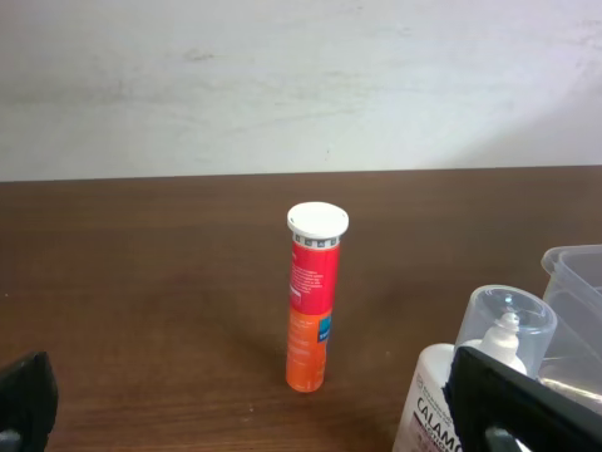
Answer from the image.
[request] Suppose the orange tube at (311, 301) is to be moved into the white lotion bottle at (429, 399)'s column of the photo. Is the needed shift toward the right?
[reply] yes
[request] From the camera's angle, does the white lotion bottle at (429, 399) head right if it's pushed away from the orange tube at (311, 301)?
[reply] yes
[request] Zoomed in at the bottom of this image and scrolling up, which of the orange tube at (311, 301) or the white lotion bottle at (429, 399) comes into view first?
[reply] the white lotion bottle
